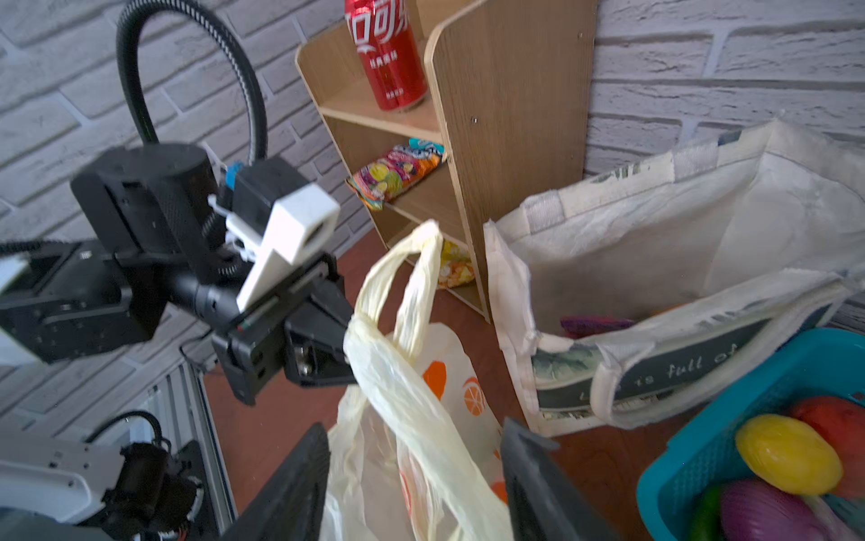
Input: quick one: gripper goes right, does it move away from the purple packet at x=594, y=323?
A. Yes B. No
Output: B
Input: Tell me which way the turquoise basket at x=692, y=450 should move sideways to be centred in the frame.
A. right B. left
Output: B
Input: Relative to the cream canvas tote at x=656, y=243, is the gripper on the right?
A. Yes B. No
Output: B
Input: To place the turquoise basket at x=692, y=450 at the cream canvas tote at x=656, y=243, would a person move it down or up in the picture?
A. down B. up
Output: B
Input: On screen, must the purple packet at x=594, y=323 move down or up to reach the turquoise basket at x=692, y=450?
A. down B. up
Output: A
